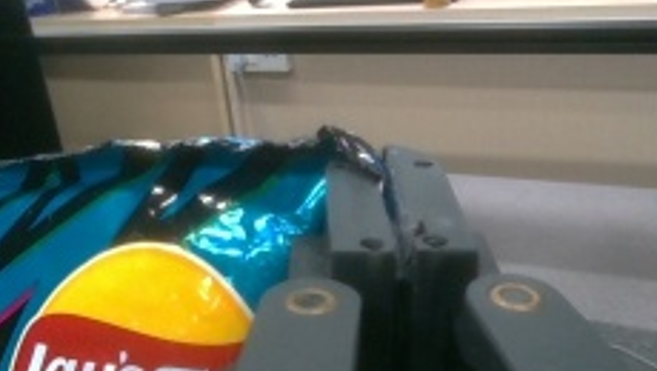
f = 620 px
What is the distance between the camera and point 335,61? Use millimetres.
The depth is 1505 mm.
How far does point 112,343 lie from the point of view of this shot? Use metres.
Close to 0.116 m.
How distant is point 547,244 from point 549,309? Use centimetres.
That's roughly 188.3 cm.
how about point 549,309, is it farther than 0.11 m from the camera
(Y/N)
N
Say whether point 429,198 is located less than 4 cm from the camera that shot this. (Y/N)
N
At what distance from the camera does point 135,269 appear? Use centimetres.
Looks like 12.1 cm.
